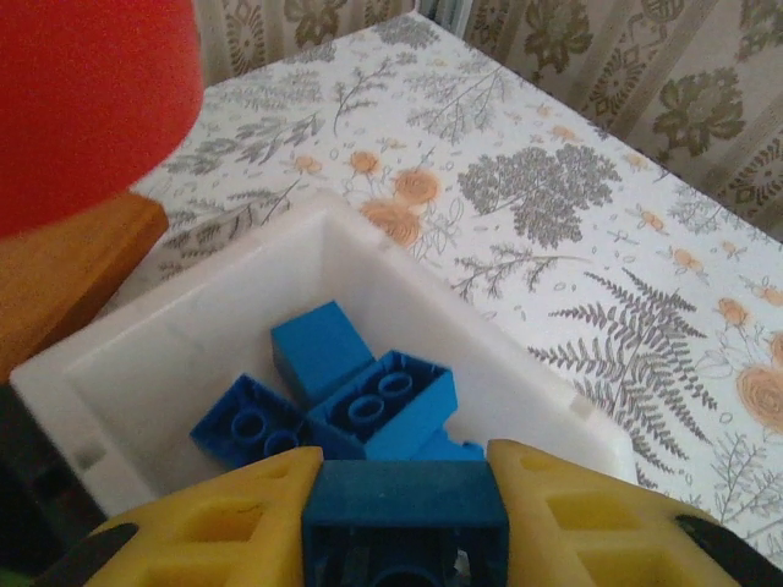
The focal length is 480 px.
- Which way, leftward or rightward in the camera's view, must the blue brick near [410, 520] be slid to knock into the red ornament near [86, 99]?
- Leftward.
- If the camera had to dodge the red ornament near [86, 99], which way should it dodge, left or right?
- Right.
